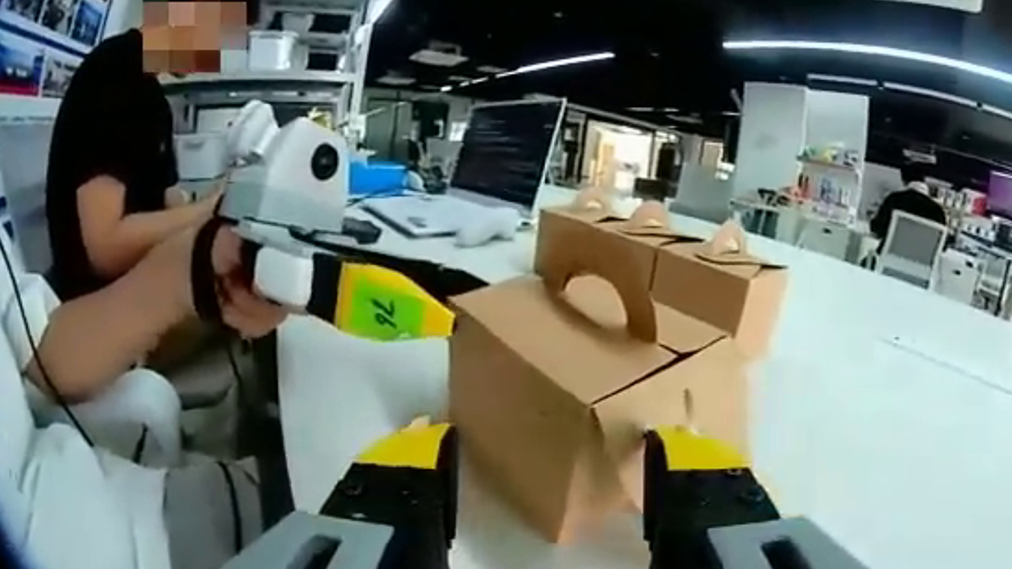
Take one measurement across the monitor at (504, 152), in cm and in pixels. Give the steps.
True size: about 22.8 cm
Edges: (491, 197), (521, 100)
Apparent size = sqrt((521 - 491)^2 + (197 - 100)^2) = 102 px
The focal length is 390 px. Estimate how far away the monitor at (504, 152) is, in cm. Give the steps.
Depth = focal length * true size / apparent size = 390 * 22.8 / 102 = 87.2 cm
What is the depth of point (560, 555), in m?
0.127
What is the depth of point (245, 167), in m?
0.173
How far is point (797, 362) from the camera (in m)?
0.310
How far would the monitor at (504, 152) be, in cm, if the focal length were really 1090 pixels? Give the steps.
Depth = focal length * true size / apparent size = 1090 * 22.8 / 102 = 243.6 cm
